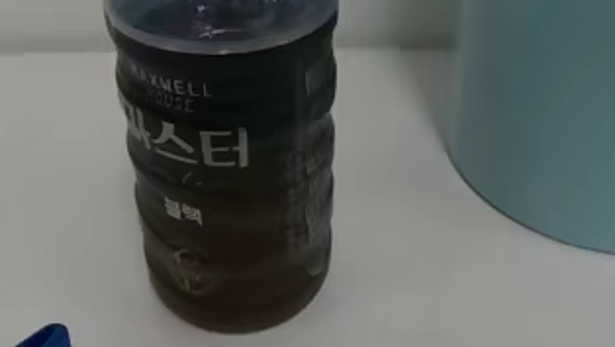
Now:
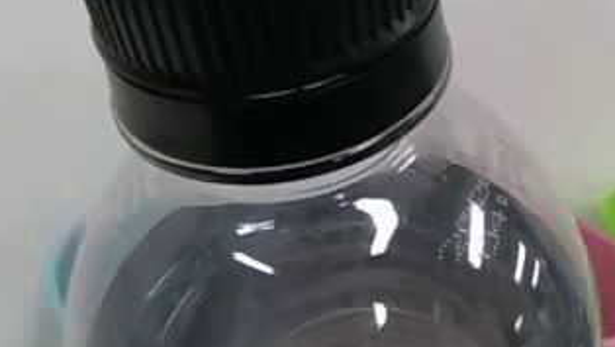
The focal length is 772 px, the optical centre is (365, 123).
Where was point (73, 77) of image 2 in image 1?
out of view
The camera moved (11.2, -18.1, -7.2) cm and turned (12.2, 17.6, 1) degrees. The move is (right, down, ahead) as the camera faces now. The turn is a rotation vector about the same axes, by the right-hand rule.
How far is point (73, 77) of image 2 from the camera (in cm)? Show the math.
Match in image 1: out of view, so can't triangulate
Depth by eye ≈ 42.1 cm
